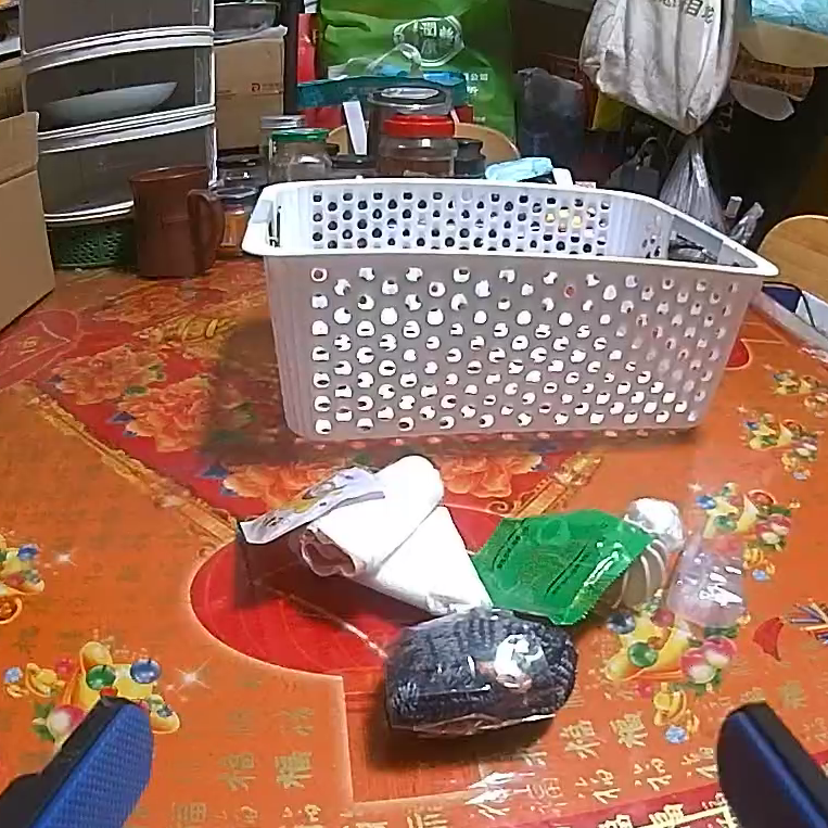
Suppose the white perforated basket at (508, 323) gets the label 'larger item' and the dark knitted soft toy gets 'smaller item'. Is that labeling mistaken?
no
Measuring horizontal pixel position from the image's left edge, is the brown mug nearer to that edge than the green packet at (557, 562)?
yes
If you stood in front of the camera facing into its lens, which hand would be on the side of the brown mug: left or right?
right
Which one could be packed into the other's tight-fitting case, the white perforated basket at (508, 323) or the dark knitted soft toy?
the dark knitted soft toy
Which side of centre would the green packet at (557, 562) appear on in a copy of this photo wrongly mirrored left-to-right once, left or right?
left
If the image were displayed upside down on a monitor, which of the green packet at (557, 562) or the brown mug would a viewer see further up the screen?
the green packet
